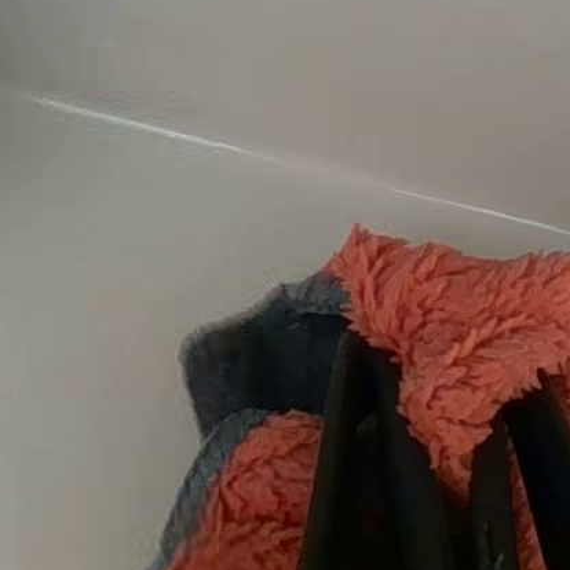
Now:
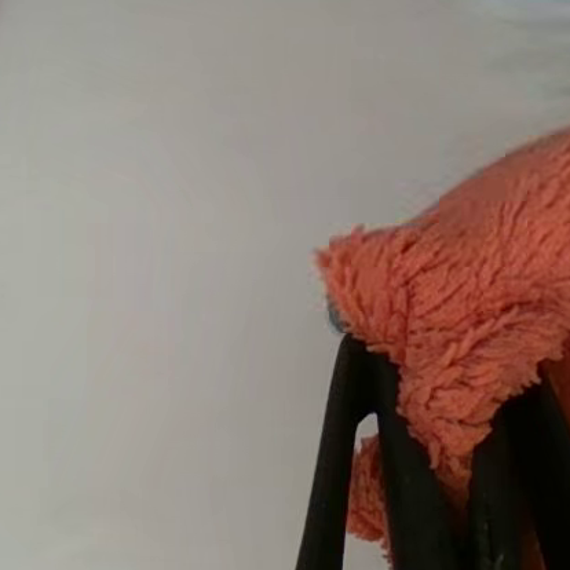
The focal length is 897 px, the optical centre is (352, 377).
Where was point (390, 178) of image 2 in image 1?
out of view
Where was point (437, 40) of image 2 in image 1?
out of view
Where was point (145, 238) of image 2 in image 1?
out of view
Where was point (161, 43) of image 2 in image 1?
out of view
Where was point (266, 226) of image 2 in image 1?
out of view
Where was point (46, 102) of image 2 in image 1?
out of view
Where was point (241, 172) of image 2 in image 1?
out of view
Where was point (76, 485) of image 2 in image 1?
out of view
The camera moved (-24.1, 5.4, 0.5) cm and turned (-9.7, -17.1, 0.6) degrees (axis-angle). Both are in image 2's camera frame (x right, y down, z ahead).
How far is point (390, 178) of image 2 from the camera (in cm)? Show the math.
Match in image 1: out of view, so can't triangulate
Estimated depth ≈ 24.1 cm
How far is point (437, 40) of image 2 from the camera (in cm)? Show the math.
Match in image 1: out of view, so can't triangulate
Estimated depth ≈ 24.9 cm
